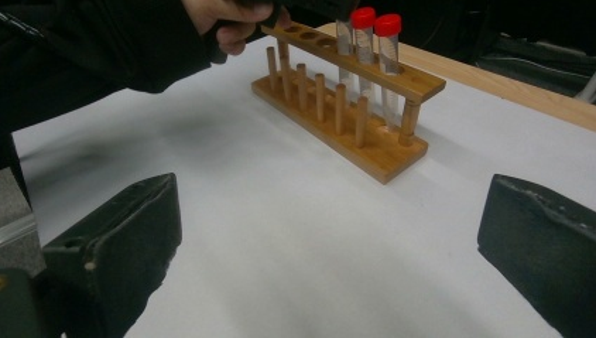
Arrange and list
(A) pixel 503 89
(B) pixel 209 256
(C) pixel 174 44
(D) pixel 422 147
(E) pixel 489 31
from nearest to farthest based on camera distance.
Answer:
(B) pixel 209 256 < (C) pixel 174 44 < (D) pixel 422 147 < (A) pixel 503 89 < (E) pixel 489 31

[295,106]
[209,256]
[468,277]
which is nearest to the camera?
[468,277]

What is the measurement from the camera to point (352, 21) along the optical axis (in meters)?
0.271

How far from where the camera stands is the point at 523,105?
0.409m

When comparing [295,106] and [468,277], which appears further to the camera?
[295,106]

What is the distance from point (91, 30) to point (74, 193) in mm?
164

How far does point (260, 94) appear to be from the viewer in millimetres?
418

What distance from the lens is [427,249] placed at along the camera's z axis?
246 millimetres

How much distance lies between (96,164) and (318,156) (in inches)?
9.88

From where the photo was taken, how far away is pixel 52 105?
0.959 ft

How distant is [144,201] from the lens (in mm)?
70

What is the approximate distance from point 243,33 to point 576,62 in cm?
209.0

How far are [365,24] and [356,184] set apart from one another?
146 millimetres

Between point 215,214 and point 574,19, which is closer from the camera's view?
point 215,214

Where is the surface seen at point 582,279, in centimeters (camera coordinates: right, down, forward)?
(5.6, 2.2, 6.1)

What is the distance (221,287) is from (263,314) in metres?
0.040

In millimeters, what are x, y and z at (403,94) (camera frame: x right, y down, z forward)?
(92, -65, 267)

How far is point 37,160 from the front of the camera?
0.356 metres

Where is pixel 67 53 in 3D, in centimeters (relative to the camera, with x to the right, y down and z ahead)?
(-19.7, -9.9, 25.9)

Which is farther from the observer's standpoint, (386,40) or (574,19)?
(574,19)

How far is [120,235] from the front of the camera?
62mm

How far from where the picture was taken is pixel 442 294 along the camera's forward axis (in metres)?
0.220

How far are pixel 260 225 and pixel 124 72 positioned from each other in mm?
183
